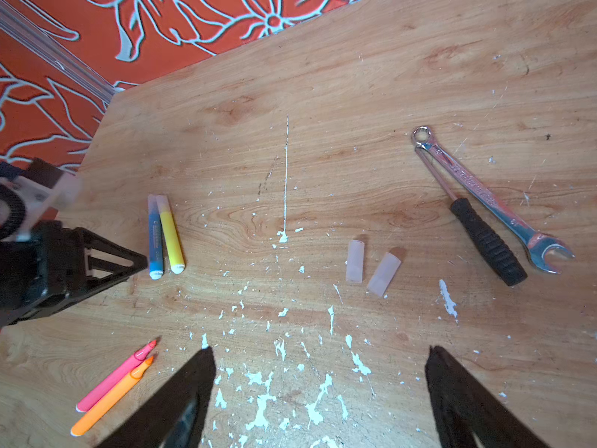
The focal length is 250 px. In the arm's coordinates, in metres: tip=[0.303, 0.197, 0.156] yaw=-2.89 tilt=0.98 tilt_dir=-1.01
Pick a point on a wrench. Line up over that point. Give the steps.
Wrench: at (539, 243)
Going straight down, the gripper lands at: (386, 350)
Error right in the picture ≈ 0.125 m
Error up in the picture ≈ 0.069 m
Picture right, in the arm's axes = (cos(yaw), sin(yaw)) = (cos(-2.89), sin(-2.89)) = (-0.969, -0.249)
Picture up, in the arm's axes = (-sin(yaw), cos(yaw)) = (0.249, -0.969)
Move = error right × picture right + error up × picture up = 0.125 × (-0.969, -0.249) + 0.069 × (0.249, -0.969) = (-0.104, -0.098) m
Goal = tip + move = (0.303, 0.197) + (-0.104, -0.098) = (0.199, 0.099) m
Distance to move = √((-0.104)² + (-0.098)²) = 0.143 m
Already lined up (within 0.02 m)? 0.143 ≥ 0.02, so no
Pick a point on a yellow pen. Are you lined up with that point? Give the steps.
Yellow pen: at (166, 215)
Going straight down, the gripper lands at: (386, 350)
Error right in the picture ≈ -0.300 m
Error up in the picture ≈ 0.167 m
Picture right, in the arm's axes = (cos(yaw), sin(yaw)) = (cos(-2.89), sin(-2.89)) = (-0.969, -0.249)
Picture up, in the arm's axes = (-sin(yaw), cos(yaw)) = (0.249, -0.969)
Move = error right × picture right + error up × picture up = -0.300 × (-0.969, -0.249) + 0.167 × (0.249, -0.969) = (0.332, -0.087) m
Goal = tip + move = (0.303, 0.197) + (0.332, -0.087) = (0.635, 0.110) m
Distance to move = √(0.332² + (-0.087)²) = 0.343 m
Lined up (within 0.02 m)? 0.343 ≥ 0.02, so no
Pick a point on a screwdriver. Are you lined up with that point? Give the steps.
Screwdriver: at (494, 251)
Going straight down, the gripper lands at: (386, 350)
Error right in the picture ≈ 0.092 m
Error up in the picture ≈ 0.064 m
Picture right, in the arm's axes = (cos(yaw), sin(yaw)) = (cos(-2.89), sin(-2.89)) = (-0.969, -0.249)
Picture up, in the arm's axes = (-sin(yaw), cos(yaw)) = (0.249, -0.969)
Move = error right × picture right + error up × picture up = 0.092 × (-0.969, -0.249) + 0.064 × (0.249, -0.969) = (-0.073, -0.085) m
Goal = tip + move = (0.303, 0.197) + (-0.073, -0.085) = (0.230, 0.112) m
Distance to move = √((-0.073)² + (-0.085)²) = 0.112 m
Lined up (within 0.02 m)? 0.112 ≥ 0.02, so no
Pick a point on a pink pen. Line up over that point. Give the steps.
Pink pen: at (133, 361)
Going straight down, the gripper lands at: (386, 350)
Error right in the picture ≈ -0.293 m
Error up in the picture ≈ -0.011 m
Picture right, in the arm's axes = (cos(yaw), sin(yaw)) = (cos(-2.89), sin(-2.89)) = (-0.969, -0.249)
Picture up, in the arm's axes = (-sin(yaw), cos(yaw)) = (0.249, -0.969)
Move = error right × picture right + error up × picture up = -0.293 × (-0.969, -0.249) + (-0.011) × (0.249, -0.969) = (0.281, 0.084) m
Goal = tip + move = (0.303, 0.197) + (0.281, 0.084) = (0.584, 0.281) m
Distance to move = √(0.281² + 0.084²) = 0.293 m
Already lined up (within 0.02 m)? 0.293 ≥ 0.02, so no
